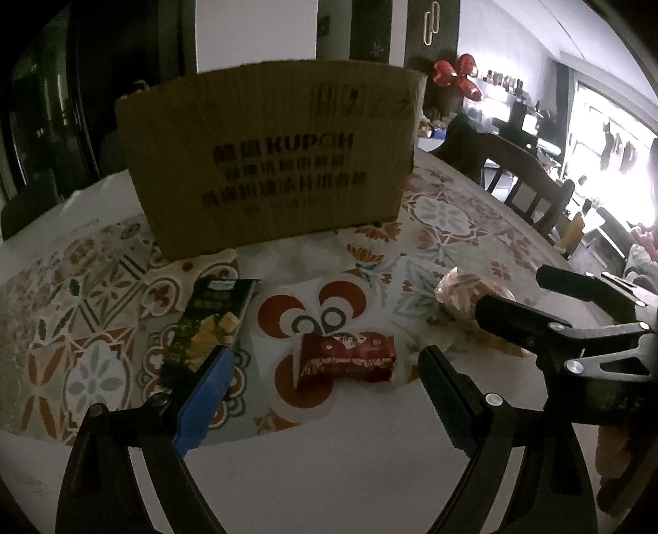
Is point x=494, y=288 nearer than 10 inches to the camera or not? yes
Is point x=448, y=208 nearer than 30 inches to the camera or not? yes
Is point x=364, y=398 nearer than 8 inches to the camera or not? yes
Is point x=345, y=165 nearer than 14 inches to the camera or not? yes
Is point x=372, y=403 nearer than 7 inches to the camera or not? yes
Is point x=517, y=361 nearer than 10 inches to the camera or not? yes
